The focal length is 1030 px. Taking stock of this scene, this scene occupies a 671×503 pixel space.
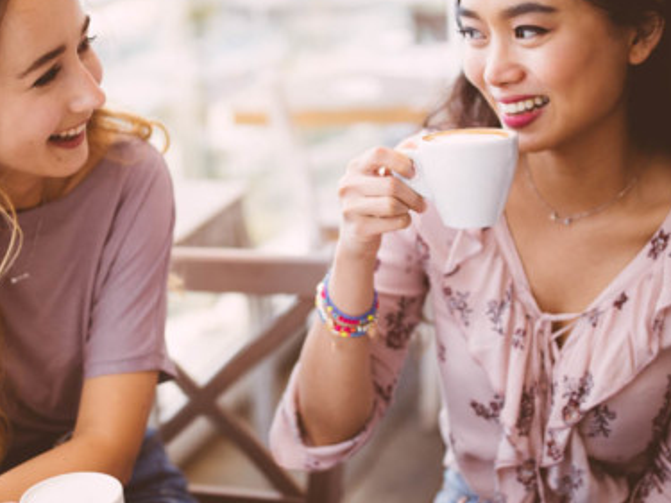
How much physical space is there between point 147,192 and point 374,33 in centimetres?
492

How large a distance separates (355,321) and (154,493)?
0.46 meters

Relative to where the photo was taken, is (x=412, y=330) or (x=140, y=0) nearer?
(x=412, y=330)

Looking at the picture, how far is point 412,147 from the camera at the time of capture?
3.62 ft

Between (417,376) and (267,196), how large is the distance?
68.4 inches

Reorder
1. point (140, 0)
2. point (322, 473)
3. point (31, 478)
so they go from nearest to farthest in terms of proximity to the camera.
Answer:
point (31, 478) < point (322, 473) < point (140, 0)

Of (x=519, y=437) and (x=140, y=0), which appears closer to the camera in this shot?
(x=519, y=437)

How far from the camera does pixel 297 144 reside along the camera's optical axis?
324 centimetres

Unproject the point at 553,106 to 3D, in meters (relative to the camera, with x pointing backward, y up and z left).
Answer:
(-1.25, 0.17, -0.26)

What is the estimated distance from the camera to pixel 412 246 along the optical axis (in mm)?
1449

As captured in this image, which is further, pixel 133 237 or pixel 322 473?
pixel 322 473

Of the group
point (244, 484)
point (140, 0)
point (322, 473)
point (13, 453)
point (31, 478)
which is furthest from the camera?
point (140, 0)

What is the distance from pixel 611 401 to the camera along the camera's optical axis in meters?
1.36

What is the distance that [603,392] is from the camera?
1333 mm

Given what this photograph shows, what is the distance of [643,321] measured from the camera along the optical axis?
4.32ft

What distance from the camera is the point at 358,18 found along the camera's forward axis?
6177 millimetres

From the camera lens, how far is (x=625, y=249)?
1.38 m

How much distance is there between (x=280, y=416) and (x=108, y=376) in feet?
0.83

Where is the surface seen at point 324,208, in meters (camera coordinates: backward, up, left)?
(-3.42, 0.14, 0.04)

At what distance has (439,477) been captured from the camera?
2.96m

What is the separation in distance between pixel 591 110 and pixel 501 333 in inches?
12.6

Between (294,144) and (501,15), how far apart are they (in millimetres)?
2016

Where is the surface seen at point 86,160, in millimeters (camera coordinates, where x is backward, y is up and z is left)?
(-1436, 130, 354)
